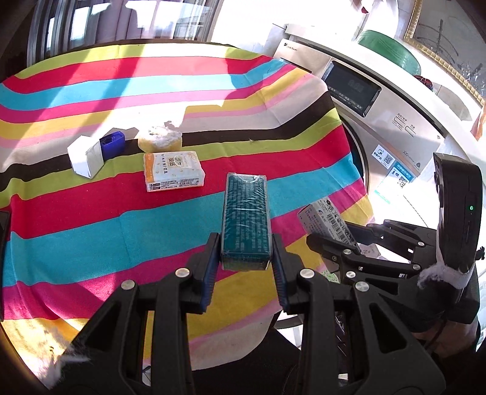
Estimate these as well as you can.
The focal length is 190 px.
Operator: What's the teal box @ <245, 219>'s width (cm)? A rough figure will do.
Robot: 3 cm
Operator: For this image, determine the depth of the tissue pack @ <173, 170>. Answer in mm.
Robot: 209 mm
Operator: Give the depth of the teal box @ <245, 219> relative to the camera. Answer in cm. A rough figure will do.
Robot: 12 cm
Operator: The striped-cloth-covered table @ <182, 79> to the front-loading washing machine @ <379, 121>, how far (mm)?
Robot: 507 mm
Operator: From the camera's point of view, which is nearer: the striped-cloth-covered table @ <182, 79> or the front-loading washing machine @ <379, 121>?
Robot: The front-loading washing machine
